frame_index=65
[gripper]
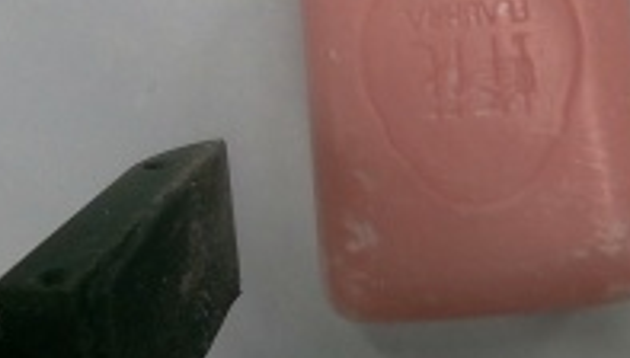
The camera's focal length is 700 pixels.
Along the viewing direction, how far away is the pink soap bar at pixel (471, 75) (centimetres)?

10.1 centimetres.

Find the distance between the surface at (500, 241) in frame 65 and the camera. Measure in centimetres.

10.0 centimetres.

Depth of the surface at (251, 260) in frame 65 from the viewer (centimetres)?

13.7 centimetres.

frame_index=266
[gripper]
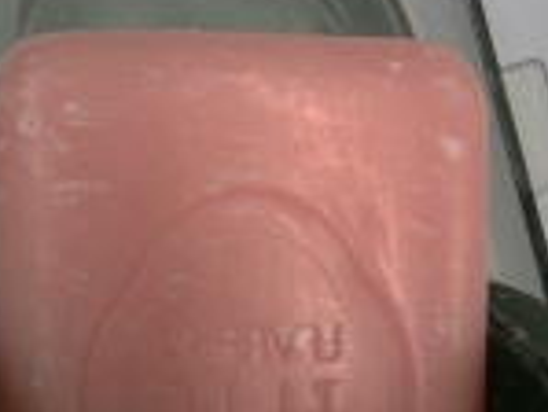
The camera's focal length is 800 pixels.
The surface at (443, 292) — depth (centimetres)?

7.8 centimetres.

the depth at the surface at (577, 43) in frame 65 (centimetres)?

9.8 centimetres.

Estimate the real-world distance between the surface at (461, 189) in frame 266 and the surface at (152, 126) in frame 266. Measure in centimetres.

3.0 centimetres.

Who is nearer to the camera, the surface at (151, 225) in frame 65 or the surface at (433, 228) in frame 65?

The surface at (151, 225) in frame 65.

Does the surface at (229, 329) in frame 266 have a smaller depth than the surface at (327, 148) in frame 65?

Yes.

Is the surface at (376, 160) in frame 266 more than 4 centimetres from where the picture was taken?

Yes.

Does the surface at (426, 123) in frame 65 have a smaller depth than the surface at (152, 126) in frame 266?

No.

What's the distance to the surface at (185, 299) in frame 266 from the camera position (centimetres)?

7.2 centimetres.

